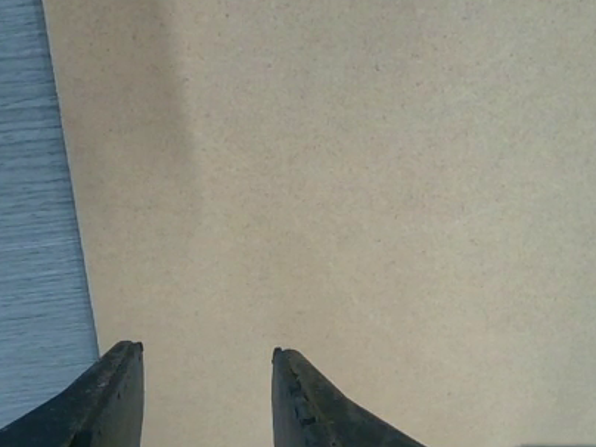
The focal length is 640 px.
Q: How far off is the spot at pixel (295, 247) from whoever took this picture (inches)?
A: around 8.8 in
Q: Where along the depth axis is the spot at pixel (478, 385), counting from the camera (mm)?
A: around 281 mm
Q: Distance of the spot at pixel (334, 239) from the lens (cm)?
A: around 22.6 cm
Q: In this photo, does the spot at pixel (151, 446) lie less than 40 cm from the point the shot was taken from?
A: yep
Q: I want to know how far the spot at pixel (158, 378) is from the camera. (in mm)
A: around 243 mm
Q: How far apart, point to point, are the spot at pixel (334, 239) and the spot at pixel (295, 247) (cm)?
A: around 1.4 cm
